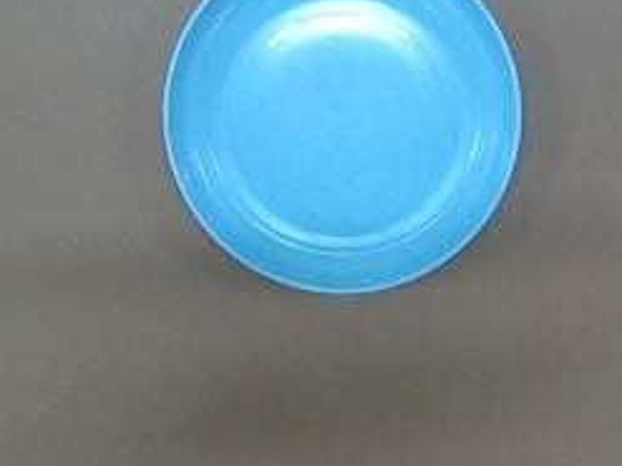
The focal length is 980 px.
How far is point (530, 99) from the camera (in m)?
0.564
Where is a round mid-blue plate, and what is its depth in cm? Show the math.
Pixel: (341, 94)
Edge pixels: (164, 113), (520, 113)
Size in the image = 520 − 164 = 356 px
Real size ≈ 19.6 cm
Distance from the camera = focal length × real size / size in the image = 980 × 19.6 / 356 = 54.0 cm
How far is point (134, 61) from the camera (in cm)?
55.0
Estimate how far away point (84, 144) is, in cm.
55.9
